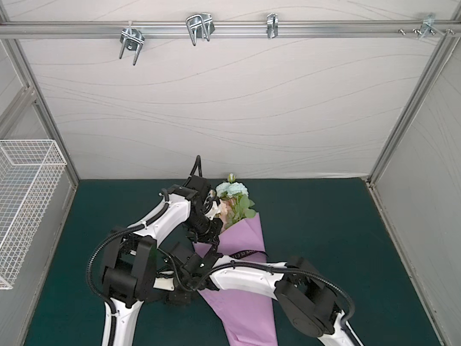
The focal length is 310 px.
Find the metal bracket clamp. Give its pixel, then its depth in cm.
(272, 29), 80.1 cm
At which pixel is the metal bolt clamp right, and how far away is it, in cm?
(427, 23), 78.3 cm
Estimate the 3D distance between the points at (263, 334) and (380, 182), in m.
0.813
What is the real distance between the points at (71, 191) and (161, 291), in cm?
64.8
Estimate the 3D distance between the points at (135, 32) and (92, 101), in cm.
30.4
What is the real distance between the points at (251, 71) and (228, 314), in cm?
71.0
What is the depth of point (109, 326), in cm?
61.3
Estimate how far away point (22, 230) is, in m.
0.644
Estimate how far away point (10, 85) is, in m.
0.881
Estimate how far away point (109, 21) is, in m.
0.817
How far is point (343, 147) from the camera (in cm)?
117.2
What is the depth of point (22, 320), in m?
0.923
